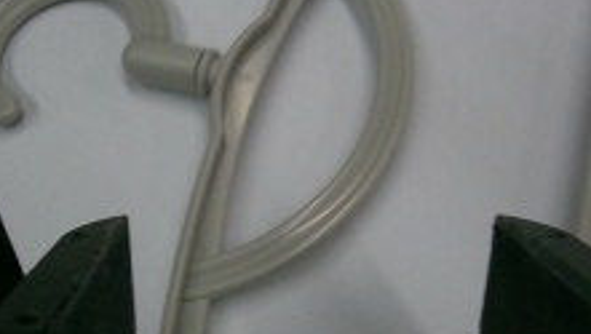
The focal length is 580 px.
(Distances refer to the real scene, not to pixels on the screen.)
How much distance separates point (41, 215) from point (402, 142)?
0.328ft

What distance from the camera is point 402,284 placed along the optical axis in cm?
14.2

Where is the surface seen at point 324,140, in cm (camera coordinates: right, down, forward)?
(0.8, -0.7, 16.1)

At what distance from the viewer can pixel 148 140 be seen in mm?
164

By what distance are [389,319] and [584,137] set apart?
7.2cm

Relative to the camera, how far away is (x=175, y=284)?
13.8 centimetres

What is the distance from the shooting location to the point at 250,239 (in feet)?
0.486

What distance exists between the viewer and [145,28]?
17.8 cm

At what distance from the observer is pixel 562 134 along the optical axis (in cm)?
15.9

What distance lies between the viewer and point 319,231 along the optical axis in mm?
146

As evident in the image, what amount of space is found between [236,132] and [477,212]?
0.218ft

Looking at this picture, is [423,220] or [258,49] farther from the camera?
[258,49]

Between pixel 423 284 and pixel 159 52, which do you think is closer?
pixel 423 284

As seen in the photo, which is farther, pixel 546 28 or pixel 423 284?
pixel 546 28

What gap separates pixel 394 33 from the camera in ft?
0.572

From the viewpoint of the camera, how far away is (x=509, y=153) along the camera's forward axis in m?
0.157

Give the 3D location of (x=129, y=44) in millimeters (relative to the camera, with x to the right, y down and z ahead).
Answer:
(-49, -36, 171)

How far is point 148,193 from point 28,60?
0.064m

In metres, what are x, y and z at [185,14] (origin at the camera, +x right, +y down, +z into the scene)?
(-0.034, -0.047, 0.184)

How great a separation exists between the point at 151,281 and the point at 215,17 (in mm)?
85

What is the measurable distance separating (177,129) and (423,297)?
8.1 cm
